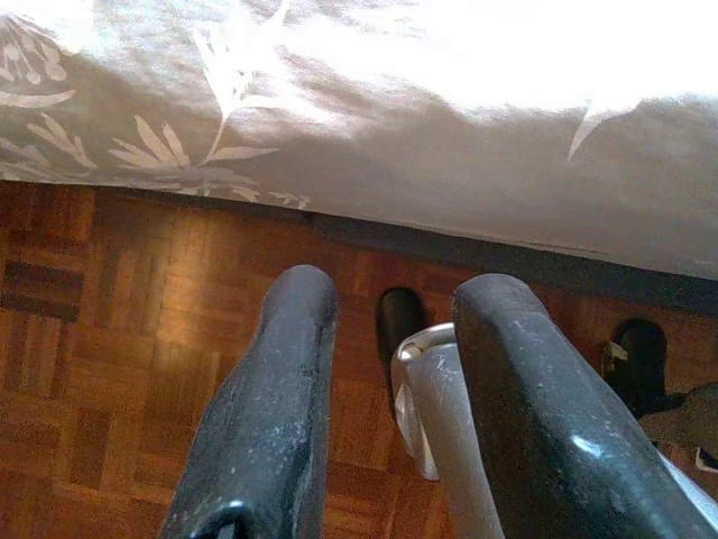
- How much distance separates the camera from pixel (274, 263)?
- Somewhere near 68.1cm.
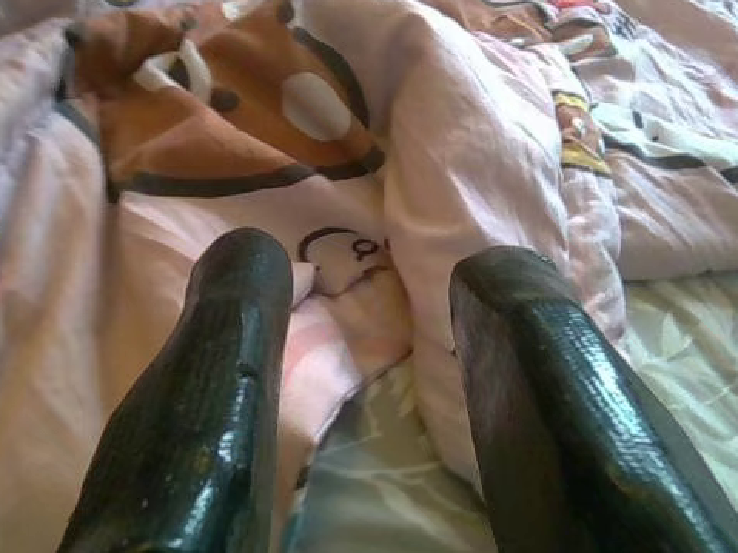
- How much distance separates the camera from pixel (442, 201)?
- Somewhere near 27.7cm.
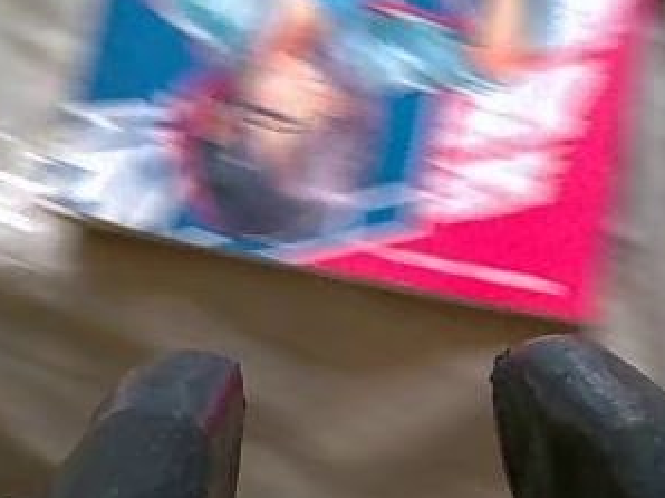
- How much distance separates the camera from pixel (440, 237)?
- Somewhere near 23.3cm.
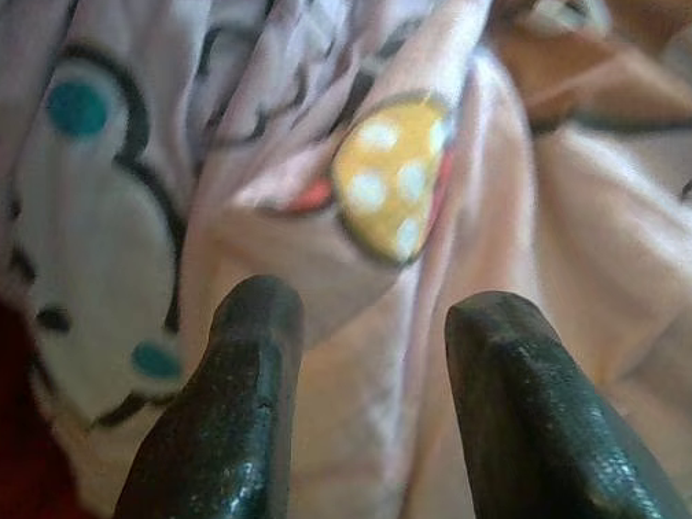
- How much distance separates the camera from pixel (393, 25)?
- Somewhere near 25.0cm.
